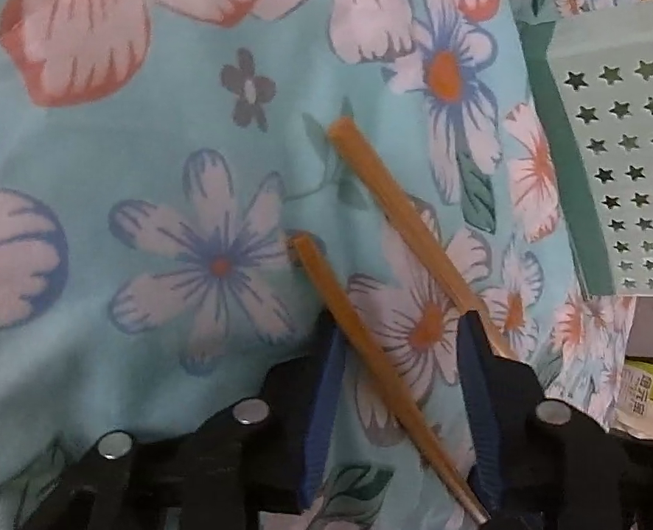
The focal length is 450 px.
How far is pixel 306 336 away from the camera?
10.2cm

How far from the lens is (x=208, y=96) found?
3.11 inches

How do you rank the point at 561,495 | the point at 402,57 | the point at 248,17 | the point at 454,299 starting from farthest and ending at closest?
the point at 454,299 → the point at 402,57 → the point at 248,17 → the point at 561,495

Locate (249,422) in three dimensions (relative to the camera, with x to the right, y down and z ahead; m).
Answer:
(-0.014, 0.029, 0.078)

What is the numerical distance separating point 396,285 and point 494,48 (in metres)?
0.093

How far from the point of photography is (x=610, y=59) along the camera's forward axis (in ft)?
0.457

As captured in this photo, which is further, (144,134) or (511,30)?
(511,30)

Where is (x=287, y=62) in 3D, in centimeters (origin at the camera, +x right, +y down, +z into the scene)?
(-0.9, -4.3, 9.0)

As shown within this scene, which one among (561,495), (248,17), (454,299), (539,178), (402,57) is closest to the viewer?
(561,495)

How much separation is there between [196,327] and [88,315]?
0.021 meters

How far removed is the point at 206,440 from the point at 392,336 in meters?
0.061

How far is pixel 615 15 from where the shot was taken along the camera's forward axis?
0.473 feet

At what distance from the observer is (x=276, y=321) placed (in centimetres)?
9.5

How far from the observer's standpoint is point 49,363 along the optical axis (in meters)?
0.067

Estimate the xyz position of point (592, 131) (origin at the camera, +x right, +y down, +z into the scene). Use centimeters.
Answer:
(11.7, -5.8, 16.9)

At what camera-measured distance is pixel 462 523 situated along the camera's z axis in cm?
15.8

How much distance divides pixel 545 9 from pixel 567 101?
0.078 metres

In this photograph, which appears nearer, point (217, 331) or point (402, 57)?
point (217, 331)

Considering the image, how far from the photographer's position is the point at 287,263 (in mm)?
96

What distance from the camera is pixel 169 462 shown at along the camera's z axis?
7.4cm

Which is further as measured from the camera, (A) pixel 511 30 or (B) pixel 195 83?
(A) pixel 511 30

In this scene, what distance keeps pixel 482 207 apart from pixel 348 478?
95mm

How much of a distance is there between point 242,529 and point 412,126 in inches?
4.06
